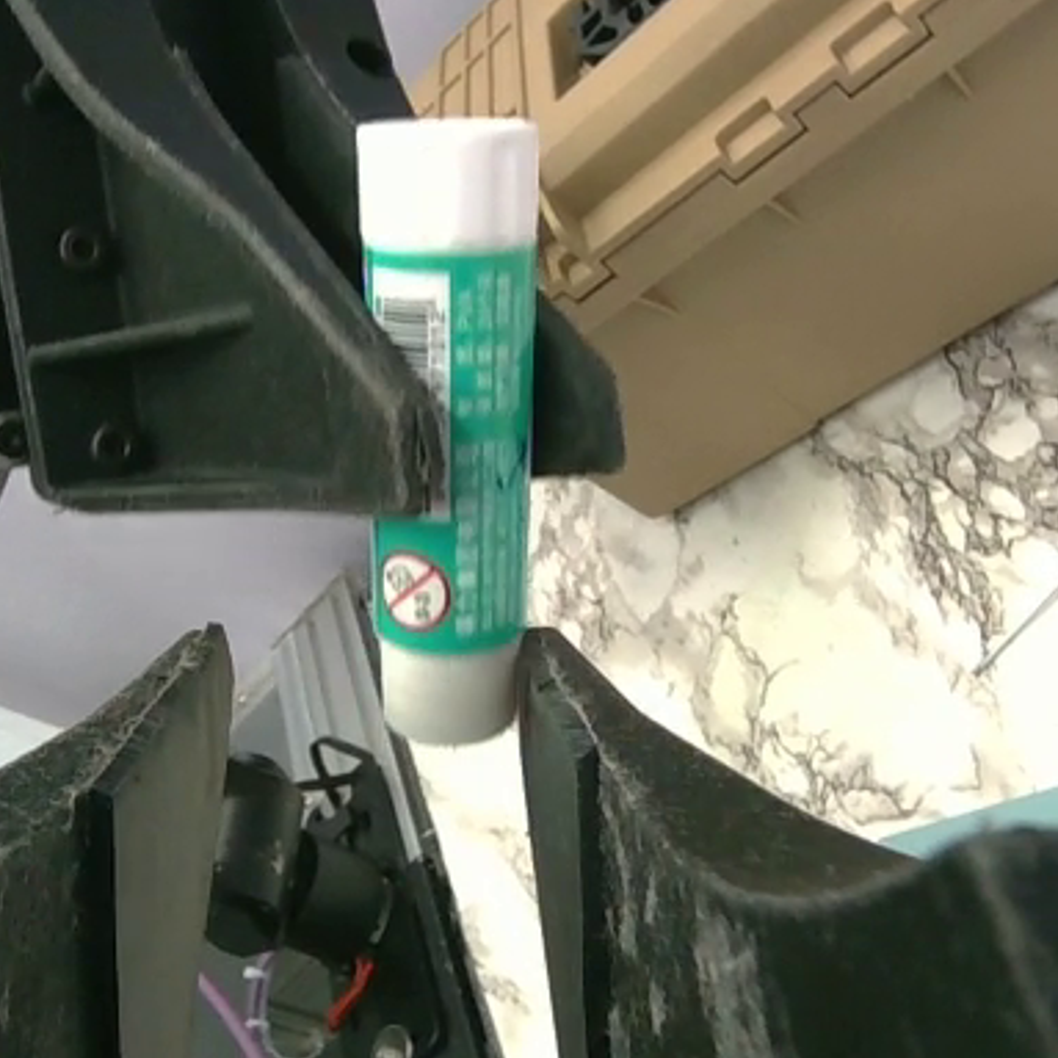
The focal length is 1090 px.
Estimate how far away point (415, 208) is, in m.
0.11
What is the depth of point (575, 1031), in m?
0.10
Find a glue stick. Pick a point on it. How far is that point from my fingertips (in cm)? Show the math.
Where the fingertips would meet: at (372, 650), depth: about 14.9 cm
Glue stick: at (446, 183), depth: about 11.1 cm
Ahead = object depth - fingertip depth = 11.1 - 14.9 = -3.8 cm
Right of the fingertips: about 0.9 cm
Down from the fingertips: about -5.3 cm
Total distance = sqrt(ahead^2 + right^2 + down^2) = sqrt((-3.8)^2 + 0.9^2 + (-5.3)^2) = 6.6 cm
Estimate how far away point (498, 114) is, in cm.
49.2
